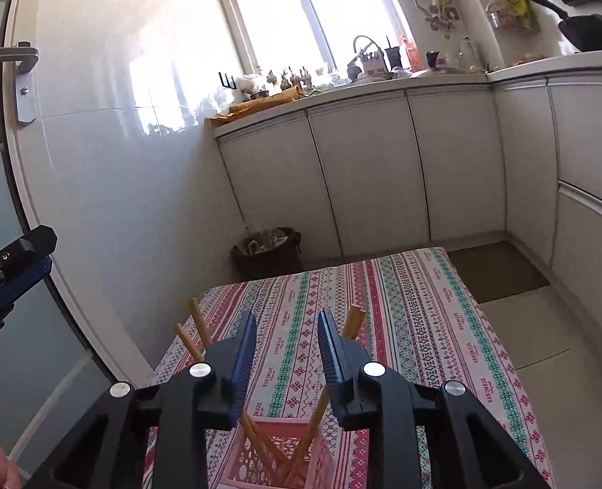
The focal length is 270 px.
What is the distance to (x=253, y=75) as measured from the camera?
4.660 ft

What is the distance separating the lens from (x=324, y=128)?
979mm

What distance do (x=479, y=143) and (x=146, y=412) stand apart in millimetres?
1215

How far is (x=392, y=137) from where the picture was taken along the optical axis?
3.097ft

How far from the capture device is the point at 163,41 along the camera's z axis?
721mm

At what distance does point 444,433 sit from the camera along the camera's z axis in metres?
0.054

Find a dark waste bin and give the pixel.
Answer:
[269, 250]

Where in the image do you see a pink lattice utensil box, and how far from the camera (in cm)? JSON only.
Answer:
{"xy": [275, 467], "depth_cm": 19.4}

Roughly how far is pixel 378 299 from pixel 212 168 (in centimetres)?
83.2

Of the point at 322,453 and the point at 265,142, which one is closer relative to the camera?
the point at 322,453

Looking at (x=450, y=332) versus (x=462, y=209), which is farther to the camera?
(x=462, y=209)

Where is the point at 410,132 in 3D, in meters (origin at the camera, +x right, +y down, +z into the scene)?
(0.427, -0.433, 0.922)

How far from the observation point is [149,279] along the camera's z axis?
61.7 centimetres

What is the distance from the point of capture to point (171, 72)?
78.2cm

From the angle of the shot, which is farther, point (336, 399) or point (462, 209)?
point (462, 209)

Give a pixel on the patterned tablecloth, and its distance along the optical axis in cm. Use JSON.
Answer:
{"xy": [424, 335], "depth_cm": 37.4}

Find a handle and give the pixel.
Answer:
(16,55)

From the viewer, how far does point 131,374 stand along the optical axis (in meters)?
0.372

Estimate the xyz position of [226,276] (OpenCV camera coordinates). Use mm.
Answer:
(-281, 120, 990)

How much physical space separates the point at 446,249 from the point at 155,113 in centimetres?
127.0

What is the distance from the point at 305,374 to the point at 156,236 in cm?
54.8
